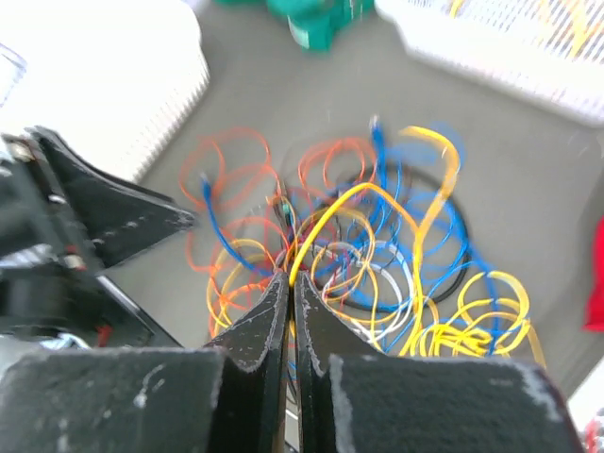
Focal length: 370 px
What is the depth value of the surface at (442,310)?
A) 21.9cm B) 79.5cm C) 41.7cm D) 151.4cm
C)
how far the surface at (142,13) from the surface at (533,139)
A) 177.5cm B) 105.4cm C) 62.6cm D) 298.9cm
C)
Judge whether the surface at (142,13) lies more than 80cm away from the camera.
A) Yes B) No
B)
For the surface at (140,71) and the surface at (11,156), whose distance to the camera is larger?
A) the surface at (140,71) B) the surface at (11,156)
A)
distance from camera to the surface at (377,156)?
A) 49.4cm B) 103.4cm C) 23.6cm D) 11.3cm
A)
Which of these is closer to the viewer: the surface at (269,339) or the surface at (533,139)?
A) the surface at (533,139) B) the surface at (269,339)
B)
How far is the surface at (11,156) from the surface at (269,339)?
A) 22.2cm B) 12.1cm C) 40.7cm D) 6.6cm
A)
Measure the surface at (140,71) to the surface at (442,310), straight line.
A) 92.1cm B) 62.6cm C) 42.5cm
B)
